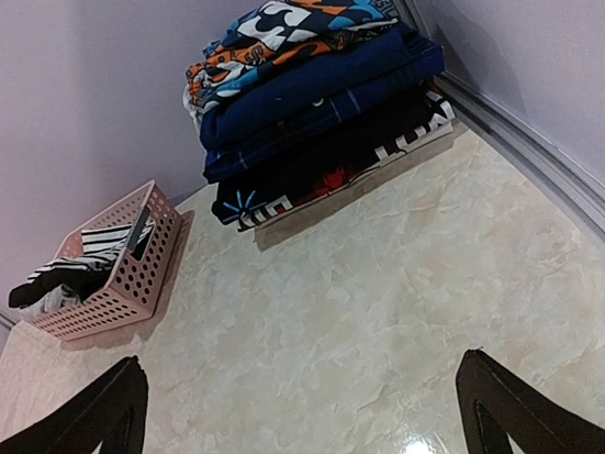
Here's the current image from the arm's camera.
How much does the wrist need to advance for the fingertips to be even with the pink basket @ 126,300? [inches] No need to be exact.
Approx. 10 in.
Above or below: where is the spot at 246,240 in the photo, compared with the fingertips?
The spot at 246,240 appears above the fingertips in the photo.
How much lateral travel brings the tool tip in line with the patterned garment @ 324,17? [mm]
Something like 25 mm right.
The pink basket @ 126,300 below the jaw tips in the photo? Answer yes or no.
No.
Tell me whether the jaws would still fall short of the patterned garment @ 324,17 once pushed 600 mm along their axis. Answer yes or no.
No.
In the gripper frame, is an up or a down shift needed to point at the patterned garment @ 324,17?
The gripper should go up.
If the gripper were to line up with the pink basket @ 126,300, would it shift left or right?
Should be left.
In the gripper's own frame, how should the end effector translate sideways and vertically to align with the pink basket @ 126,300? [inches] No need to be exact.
Move the gripper 8 in left and 8 in down.
